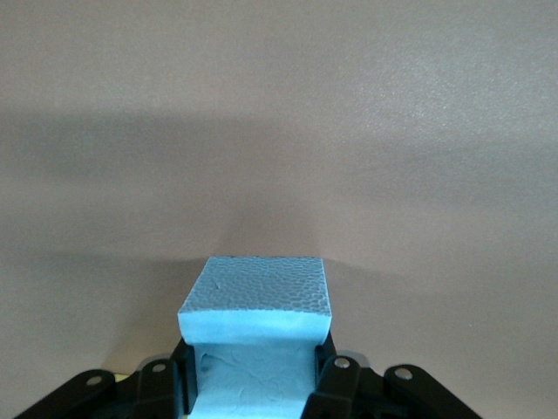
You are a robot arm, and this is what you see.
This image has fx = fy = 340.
The light blue block at pixel (255, 319) appears at a camera distance of 4.8 inches.
The z-distance from the camera to the surface at (335, 312) is 7.4 inches.
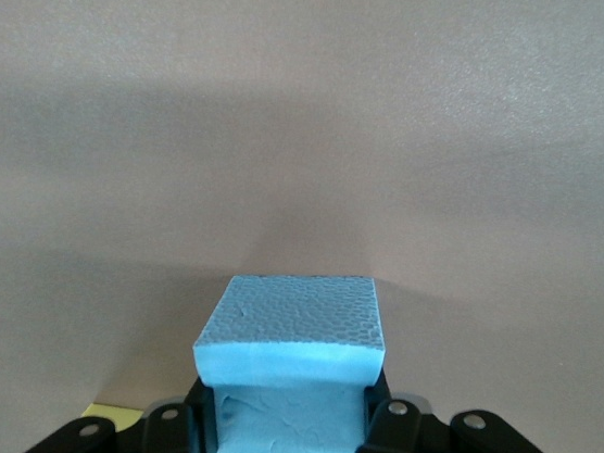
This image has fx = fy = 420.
The light blue block at pixel (289, 321) appears at a camera distance of 5.5 inches.
The z-distance from the camera to the surface at (510, 174) is 6.4 inches.
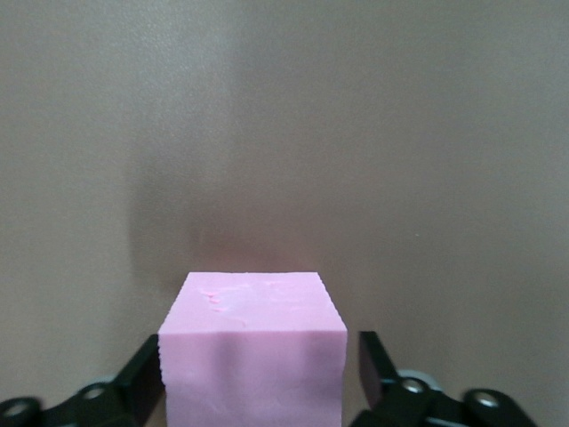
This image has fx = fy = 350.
The pink cube at pixel (253, 356) appears at a camera distance of 4.5 inches.
The z-distance from the camera to the surface at (244, 294) is 5.6 inches.
